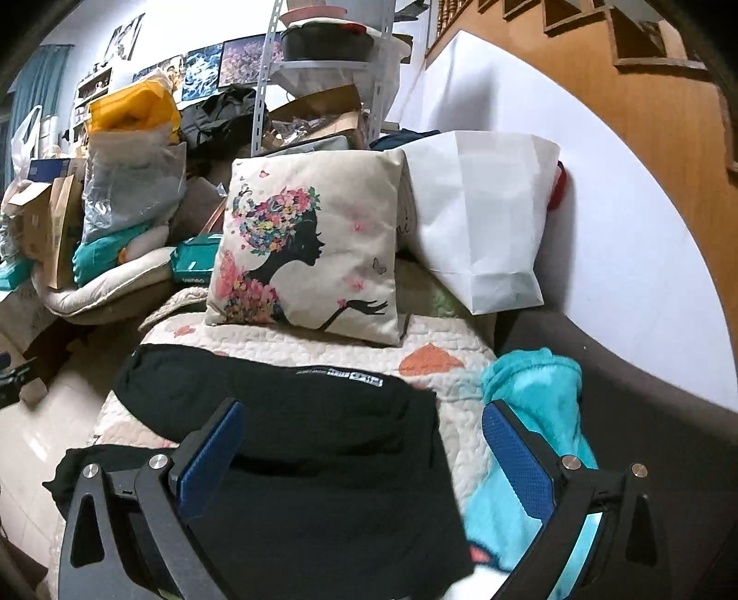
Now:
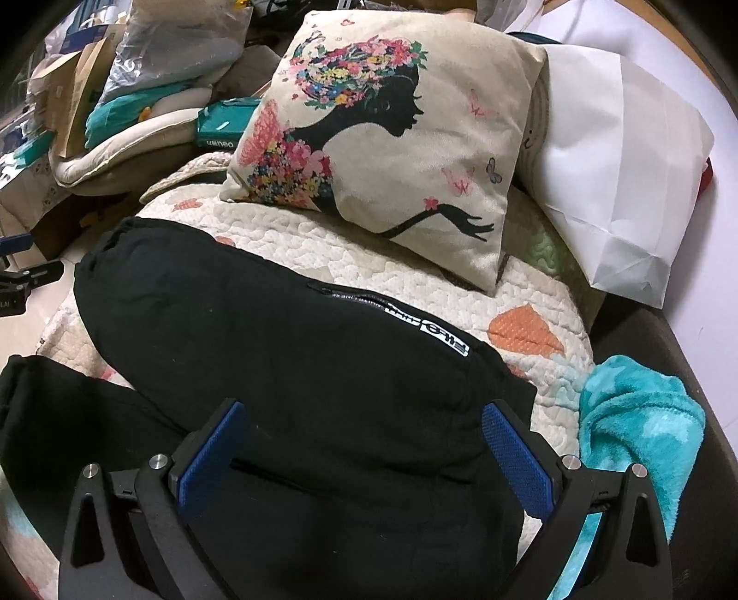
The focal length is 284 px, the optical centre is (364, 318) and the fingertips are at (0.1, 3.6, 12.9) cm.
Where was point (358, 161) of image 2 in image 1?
[292, 287]
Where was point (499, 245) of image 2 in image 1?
[395, 313]
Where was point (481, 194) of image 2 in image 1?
[373, 284]
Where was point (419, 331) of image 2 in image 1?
[349, 380]
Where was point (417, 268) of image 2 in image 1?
[346, 344]
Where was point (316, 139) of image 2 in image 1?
[264, 277]
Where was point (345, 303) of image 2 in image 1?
[304, 375]
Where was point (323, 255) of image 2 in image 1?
[286, 350]
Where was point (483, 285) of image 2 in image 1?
[390, 342]
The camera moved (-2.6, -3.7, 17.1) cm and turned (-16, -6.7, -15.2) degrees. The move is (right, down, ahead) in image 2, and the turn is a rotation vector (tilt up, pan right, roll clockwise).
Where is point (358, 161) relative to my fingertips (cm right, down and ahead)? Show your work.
In image 1: (292, 287)
Lens distortion: too large to triangulate
Depth ~ 25.7 cm
Right of the camera ~ -0.7 cm
Down from the camera ~ -15.9 cm
From the fingertips = (right, down, depth) - fingertips = (-0.7, -15.9, 25.7) - (0.1, 3.6, 12.9) = (-0.8, -19.5, 12.8) cm
Between the fingers? no
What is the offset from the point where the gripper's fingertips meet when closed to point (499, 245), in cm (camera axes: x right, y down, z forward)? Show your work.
In image 1: (395, 313)
Lens distortion: too large to triangulate
Depth ~ 28.9 cm
Right of the camera ~ 15.2 cm
Down from the camera ~ -8.3 cm
From the fingertips = (right, down, depth) - fingertips = (15.2, -8.3, 28.9) - (0.1, 3.6, 12.9) = (15.1, -11.9, 16.0) cm
Between the fingers? no
